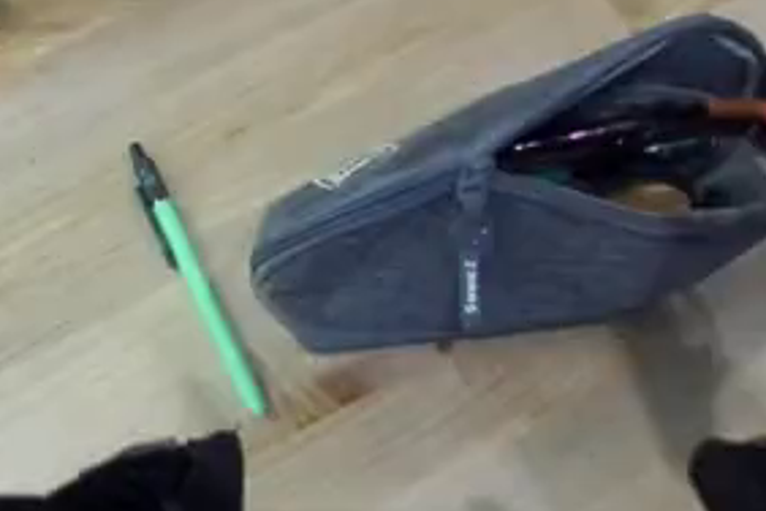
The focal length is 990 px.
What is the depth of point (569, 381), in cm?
46.2
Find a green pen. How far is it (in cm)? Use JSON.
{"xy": [153, 188], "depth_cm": 47.3}
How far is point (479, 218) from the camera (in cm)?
39.4
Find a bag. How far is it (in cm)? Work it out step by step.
Pixel: (425, 248)
Edges: (480, 98), (572, 325)
Apparent size = sqrt((572 - 480)**2 + (325 - 98)**2) = 245 px
Physical size ~ 11.1 cm
Depth = focal length * physical size / apparent size = 990 * 11.1 / 245 = 44.9 cm
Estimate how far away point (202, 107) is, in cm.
49.3
